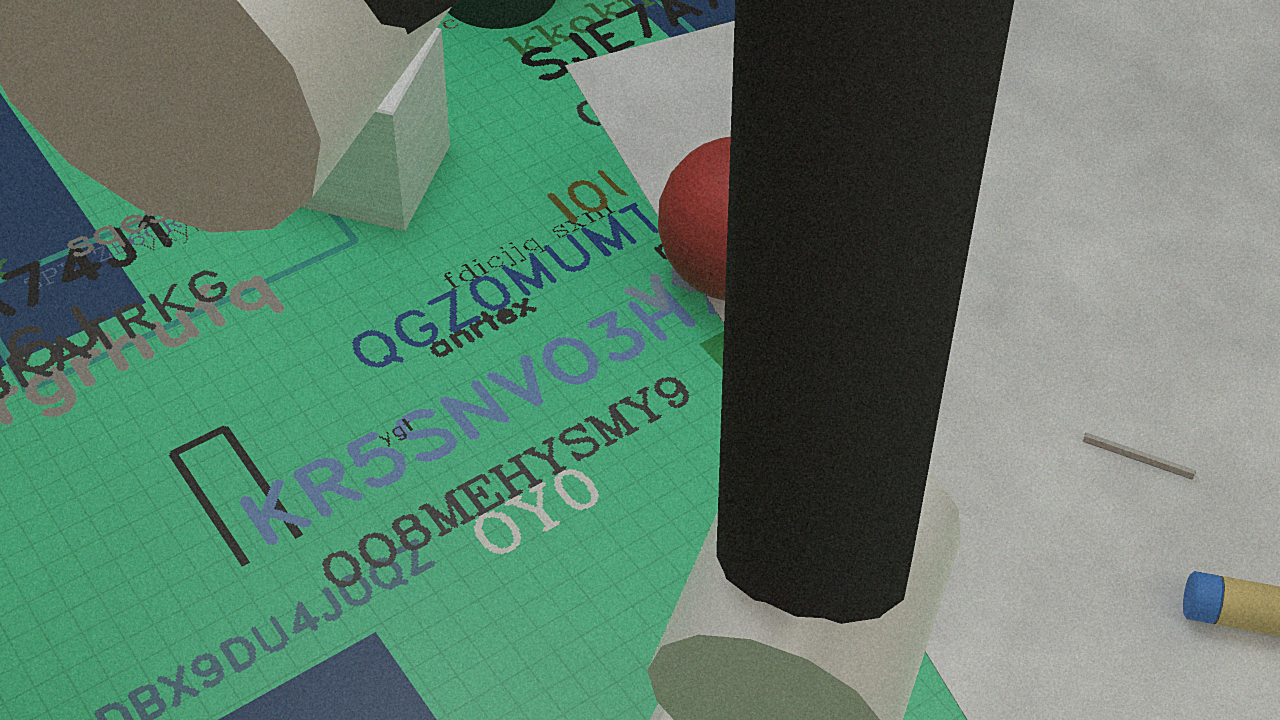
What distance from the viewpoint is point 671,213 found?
2.324ft

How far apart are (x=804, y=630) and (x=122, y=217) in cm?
43.4

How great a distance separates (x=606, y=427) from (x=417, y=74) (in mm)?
169

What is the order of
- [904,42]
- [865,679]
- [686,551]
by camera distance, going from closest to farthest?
[904,42], [865,679], [686,551]

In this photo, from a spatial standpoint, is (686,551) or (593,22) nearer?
(686,551)

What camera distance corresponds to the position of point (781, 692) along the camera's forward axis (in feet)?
1.51

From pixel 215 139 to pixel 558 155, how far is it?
0.49 metres

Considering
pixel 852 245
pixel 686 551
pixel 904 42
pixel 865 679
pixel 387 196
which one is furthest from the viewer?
pixel 387 196

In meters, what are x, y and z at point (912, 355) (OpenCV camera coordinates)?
(0.059, -0.001, 0.378)

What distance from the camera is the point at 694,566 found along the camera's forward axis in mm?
491

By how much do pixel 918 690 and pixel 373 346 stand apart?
0.26 meters

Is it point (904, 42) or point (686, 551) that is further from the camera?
point (686, 551)

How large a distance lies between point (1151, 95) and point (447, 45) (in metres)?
0.34

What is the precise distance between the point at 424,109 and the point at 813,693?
37.8cm

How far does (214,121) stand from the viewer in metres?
0.30

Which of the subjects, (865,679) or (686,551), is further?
(686,551)

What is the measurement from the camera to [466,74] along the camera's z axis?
0.83 metres

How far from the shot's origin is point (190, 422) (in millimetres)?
692

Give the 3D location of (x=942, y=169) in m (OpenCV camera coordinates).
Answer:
(0.058, -0.037, 0.337)

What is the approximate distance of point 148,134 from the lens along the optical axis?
12.29 inches

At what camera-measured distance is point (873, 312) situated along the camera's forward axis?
0.36 m

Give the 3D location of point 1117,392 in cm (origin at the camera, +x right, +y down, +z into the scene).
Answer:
(19.5, 1.3, 71.5)

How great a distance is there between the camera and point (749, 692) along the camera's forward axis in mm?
465
